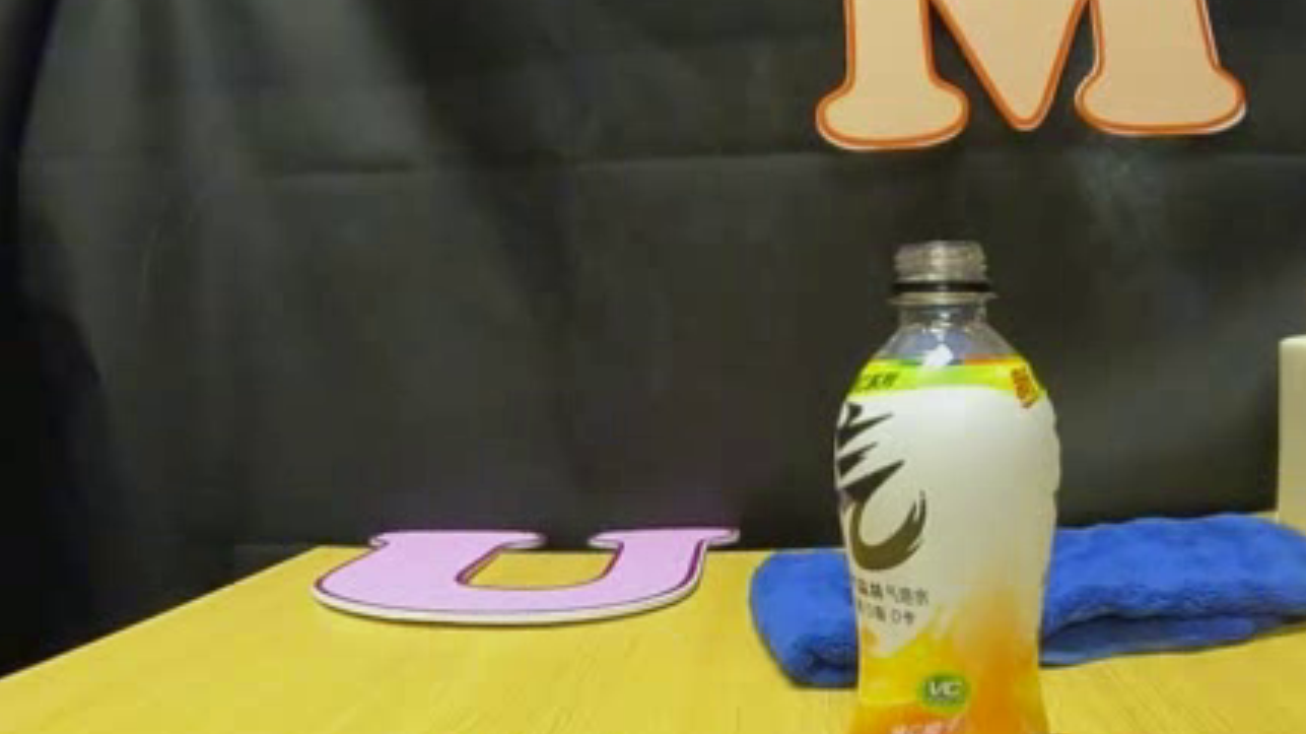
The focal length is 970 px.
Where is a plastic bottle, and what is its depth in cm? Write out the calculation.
Location: (954, 412)
Endpoints: (847, 554), (1048, 554)
Span in pixels = 1048 - 847 = 201 px
True span: about 5.5 cm
Distance from the camera = focal length * true span / span in pixels = 970 * 5.5 / 201 = 26.5 cm
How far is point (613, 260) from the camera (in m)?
0.789
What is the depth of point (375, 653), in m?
0.495
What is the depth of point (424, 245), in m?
0.780
